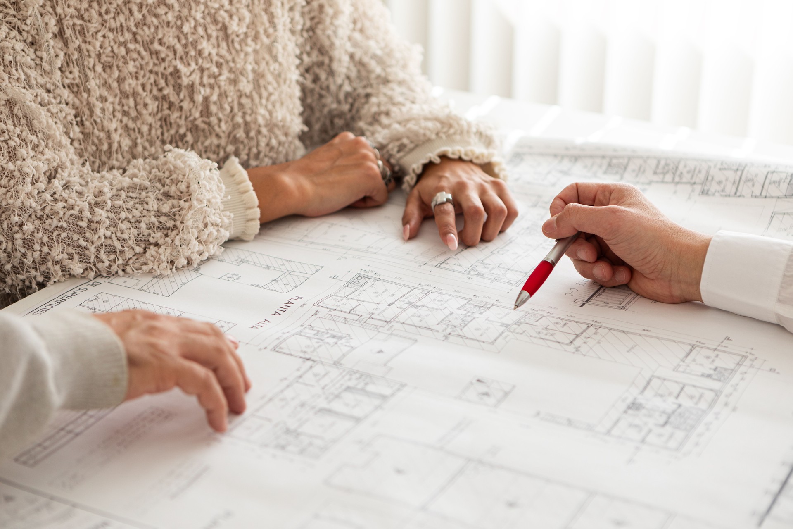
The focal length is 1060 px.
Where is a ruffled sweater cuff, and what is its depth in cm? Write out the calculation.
Pixel: (453, 152)
Endpoints: (397, 161), (499, 156)
Apparent span = √((499 − 397)² + (161 − 156)²) = 102 px
True span ≈ 9.3 cm
Depth = focal length × true span ÷ apparent span = 1060 × 9.3 ÷ 102 = 96.6 cm
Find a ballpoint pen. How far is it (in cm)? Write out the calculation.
Pixel: (544, 270)
Endpoints: (512, 309), (578, 232)
Apparent span = √((578 − 512)² + (309 − 232)²) = 101 px
True span ≈ 7.7 cm
Depth = focal length × true span ÷ apparent span = 1060 × 7.7 ÷ 101 = 80.8 cm
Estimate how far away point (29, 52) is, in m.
0.81
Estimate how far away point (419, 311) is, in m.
0.78
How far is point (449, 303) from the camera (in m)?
0.79
